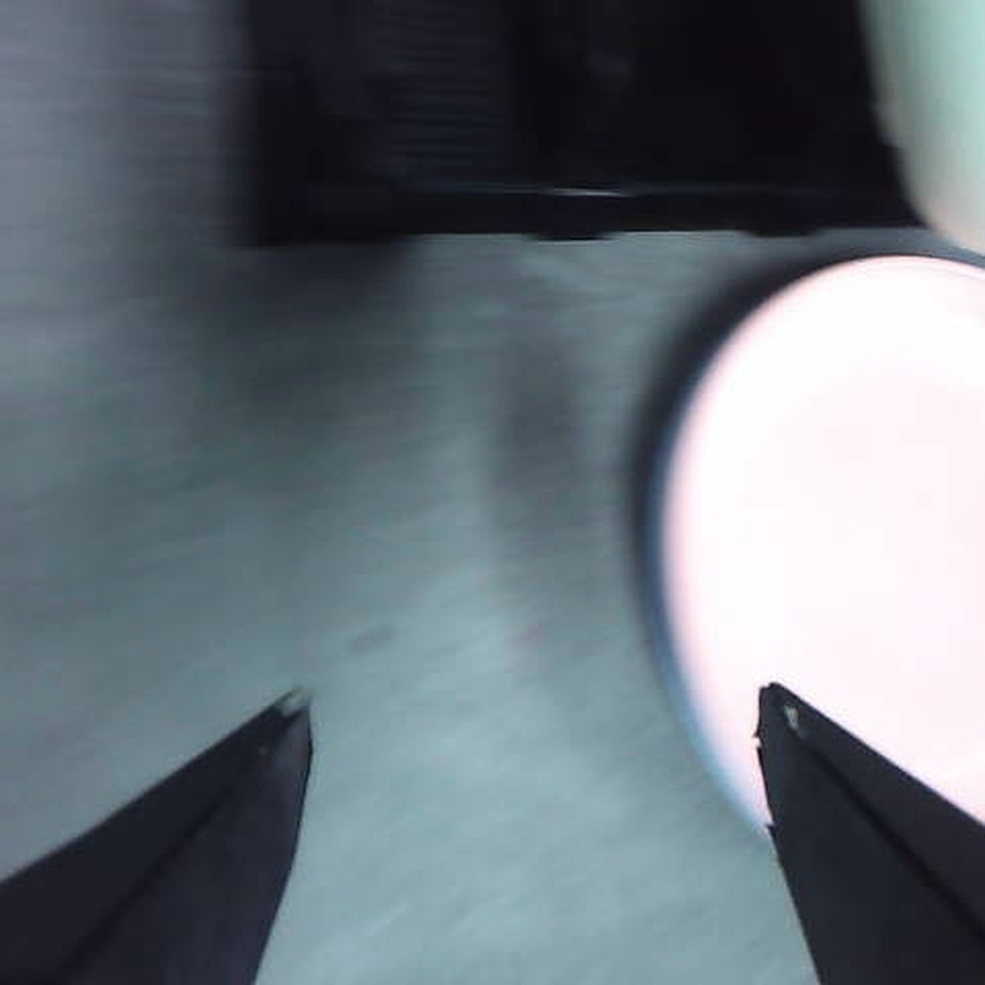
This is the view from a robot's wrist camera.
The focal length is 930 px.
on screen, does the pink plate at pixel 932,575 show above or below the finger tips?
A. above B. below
A.
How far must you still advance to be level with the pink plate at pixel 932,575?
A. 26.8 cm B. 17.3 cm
B.
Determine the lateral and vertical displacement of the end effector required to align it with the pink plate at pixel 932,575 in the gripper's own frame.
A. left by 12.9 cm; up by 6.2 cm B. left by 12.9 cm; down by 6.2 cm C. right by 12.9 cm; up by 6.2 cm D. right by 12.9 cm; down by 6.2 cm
D.
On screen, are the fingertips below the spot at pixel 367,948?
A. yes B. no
B.
